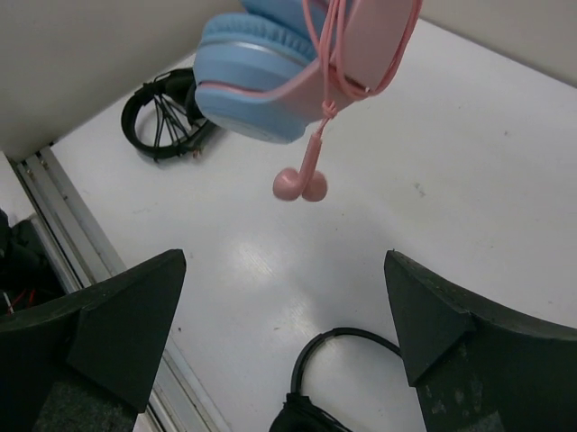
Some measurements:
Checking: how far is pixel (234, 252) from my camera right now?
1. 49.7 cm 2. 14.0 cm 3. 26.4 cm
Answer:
1. 49.7 cm
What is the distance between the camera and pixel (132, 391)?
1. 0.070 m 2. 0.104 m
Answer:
2. 0.104 m
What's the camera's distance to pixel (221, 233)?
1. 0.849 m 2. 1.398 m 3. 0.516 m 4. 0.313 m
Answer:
3. 0.516 m
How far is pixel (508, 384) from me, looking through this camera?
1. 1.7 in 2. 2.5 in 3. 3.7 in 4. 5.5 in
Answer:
2. 2.5 in
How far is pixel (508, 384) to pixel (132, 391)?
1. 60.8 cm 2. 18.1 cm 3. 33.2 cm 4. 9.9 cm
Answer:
4. 9.9 cm
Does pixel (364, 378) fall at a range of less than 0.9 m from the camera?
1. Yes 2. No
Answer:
1. Yes
